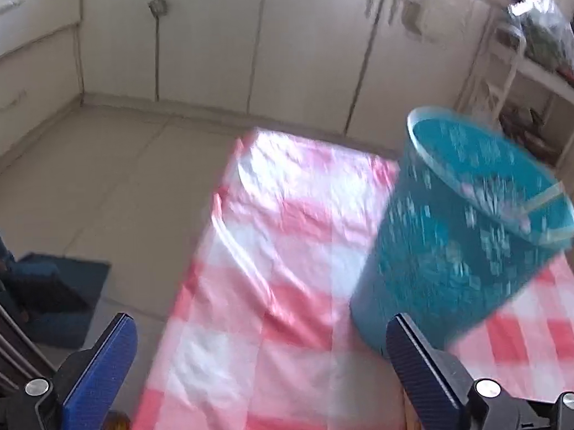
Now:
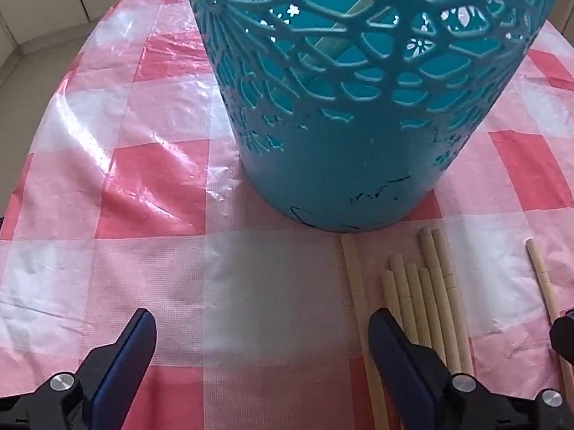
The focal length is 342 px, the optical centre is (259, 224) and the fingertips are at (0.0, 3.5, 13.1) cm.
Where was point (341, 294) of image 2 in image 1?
[399, 396]
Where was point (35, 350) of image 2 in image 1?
[212, 403]
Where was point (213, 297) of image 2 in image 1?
[335, 387]
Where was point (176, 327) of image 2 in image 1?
[312, 400]
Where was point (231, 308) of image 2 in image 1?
[344, 394]
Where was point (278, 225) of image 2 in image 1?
[369, 353]
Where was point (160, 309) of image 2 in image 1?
[303, 389]
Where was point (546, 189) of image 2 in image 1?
[511, 351]
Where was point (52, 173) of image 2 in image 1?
[223, 284]
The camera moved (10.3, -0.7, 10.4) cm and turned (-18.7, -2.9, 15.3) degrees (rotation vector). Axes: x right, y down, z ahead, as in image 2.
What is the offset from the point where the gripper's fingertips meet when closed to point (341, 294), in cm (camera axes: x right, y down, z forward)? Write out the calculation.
Same point in image 1: (399, 396)
Lens distortion: too large to triangulate
Estimated depth ≈ 13.2 cm
Right of the camera ≈ 3.3 cm
Down from the camera ≈ 2.8 cm
From the fingertips = (right, down, depth) - fingertips = (3.3, 2.8, 13.2) - (0.0, 3.5, 13.1) = (3.3, -0.7, 0.1) cm
Between the fingers? maybe
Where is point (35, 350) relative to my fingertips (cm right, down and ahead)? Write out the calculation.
Same point in image 1: (212, 403)
Lens distortion: too large to triangulate
Estimated depth ≈ 12.2 cm
Right of the camera ≈ -10.2 cm
Down from the camera ≈ 5.7 cm
From the fingertips = (right, down, depth) - fingertips = (-10.2, 5.7, 12.2) - (0.0, 3.5, 13.1) = (-10.2, 2.2, -0.9) cm
Between the fingers? no
